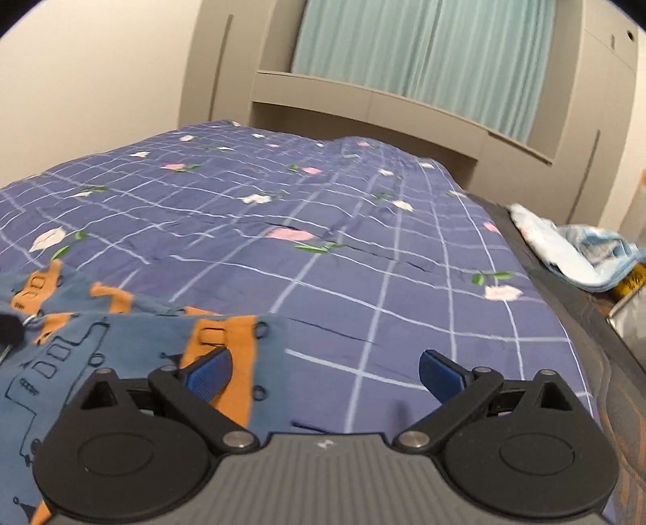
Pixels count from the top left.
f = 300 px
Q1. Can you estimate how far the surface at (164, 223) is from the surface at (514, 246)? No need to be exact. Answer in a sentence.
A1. The distance is about 74 cm.

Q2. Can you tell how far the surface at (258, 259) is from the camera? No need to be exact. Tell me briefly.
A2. Somewhere near 25 cm.

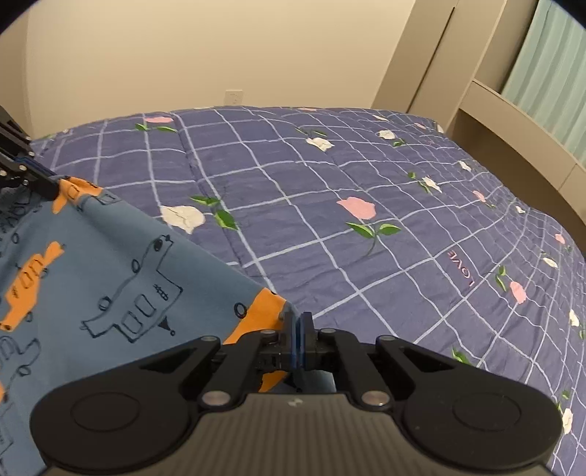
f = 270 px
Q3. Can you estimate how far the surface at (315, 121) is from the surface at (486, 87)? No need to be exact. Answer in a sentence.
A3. The distance is about 123 cm.

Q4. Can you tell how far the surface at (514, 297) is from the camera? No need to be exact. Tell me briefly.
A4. Somewhere near 31 cm.

